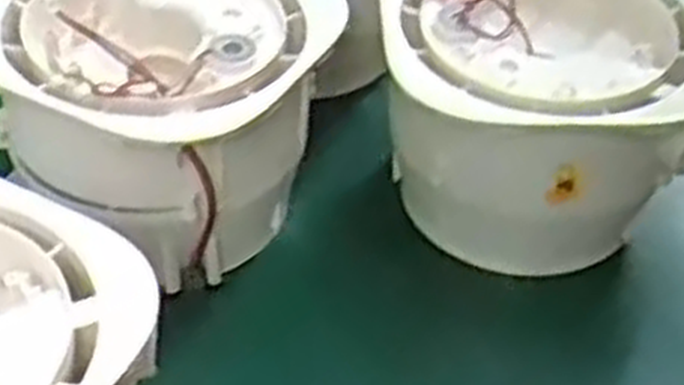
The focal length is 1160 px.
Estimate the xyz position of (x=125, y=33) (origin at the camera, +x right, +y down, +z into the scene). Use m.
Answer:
(-0.095, -0.070, 0.510)

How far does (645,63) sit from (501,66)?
0.066 m

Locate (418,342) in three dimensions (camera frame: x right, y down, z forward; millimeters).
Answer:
(33, 64, 500)

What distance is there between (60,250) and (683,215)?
354 millimetres

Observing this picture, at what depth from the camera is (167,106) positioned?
445mm

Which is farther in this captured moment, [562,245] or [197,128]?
[562,245]

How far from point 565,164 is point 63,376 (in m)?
0.214

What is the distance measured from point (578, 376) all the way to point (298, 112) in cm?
16.3

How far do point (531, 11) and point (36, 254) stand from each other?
27.2 centimetres

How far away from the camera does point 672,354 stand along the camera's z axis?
25.52 inches

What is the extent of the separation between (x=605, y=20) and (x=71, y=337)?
290 millimetres

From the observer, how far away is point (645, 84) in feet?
1.545

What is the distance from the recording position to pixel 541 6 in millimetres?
544

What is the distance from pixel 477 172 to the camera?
18.28 inches

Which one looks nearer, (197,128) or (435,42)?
(197,128)

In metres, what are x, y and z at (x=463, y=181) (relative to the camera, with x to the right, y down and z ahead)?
(0.050, -0.005, 0.473)

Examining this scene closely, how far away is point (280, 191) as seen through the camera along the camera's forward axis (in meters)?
0.515

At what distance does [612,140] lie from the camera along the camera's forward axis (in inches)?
17.56

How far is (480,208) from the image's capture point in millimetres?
482

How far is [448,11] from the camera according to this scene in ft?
1.634

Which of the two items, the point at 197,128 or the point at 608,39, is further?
the point at 608,39
